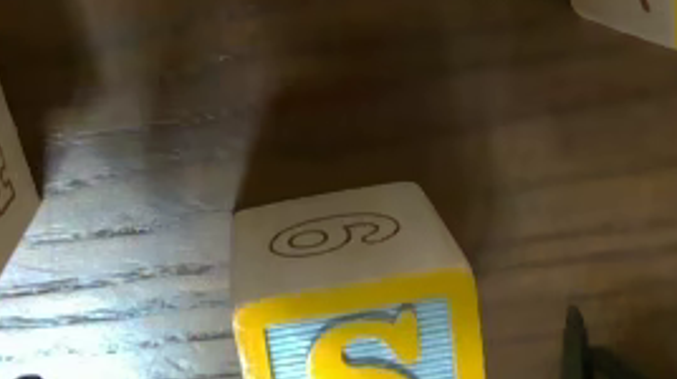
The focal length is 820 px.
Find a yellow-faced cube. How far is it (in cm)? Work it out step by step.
Location: (354, 279)
Edges: (242, 360), (478, 320)
Size in the image = √((478 - 242)² + (360 - 320)²) = 239 px
Physical size ≈ 3.0 cm
Depth = focal length × physical size / size in the image = 820 × 3.0 / 239 = 10.3 cm
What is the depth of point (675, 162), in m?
0.132
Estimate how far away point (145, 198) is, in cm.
12.7
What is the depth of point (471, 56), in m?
0.125
